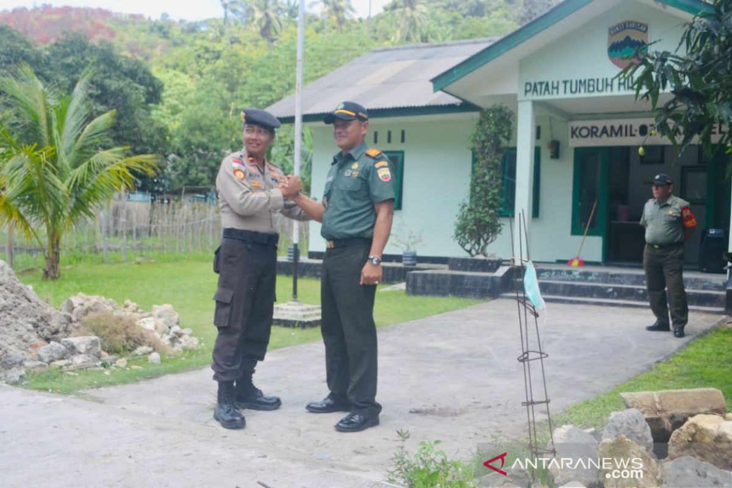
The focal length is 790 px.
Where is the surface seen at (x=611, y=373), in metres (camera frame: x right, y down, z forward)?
(2.13, 1.12, 6.81)

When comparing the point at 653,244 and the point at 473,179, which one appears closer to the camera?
the point at 653,244

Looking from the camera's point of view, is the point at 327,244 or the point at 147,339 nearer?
the point at 327,244

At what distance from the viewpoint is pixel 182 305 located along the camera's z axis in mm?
11070

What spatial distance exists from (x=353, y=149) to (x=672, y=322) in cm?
528

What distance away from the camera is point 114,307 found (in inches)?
342

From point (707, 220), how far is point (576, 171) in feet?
7.93

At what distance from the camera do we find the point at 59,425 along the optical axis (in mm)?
4773

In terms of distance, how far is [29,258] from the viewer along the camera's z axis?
16781 mm

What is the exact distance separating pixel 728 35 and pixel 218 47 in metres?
57.1

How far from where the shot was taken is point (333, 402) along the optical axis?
17.6 ft

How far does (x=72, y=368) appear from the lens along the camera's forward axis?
21.3 ft

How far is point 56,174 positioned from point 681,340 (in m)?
10.7

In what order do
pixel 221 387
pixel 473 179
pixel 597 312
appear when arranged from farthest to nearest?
pixel 473 179 > pixel 597 312 > pixel 221 387

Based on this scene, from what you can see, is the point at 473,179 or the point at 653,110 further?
the point at 473,179

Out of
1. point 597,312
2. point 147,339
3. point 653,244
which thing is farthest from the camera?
point 597,312

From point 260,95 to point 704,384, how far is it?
32505mm

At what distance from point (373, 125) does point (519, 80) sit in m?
4.42

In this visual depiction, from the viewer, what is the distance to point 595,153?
14.6 meters

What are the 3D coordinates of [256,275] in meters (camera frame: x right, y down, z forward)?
(-0.73, 0.21, 5.26)

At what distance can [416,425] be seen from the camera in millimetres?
5090

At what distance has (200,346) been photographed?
789 centimetres

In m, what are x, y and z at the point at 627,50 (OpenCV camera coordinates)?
(3.96, -2.92, 11.89)
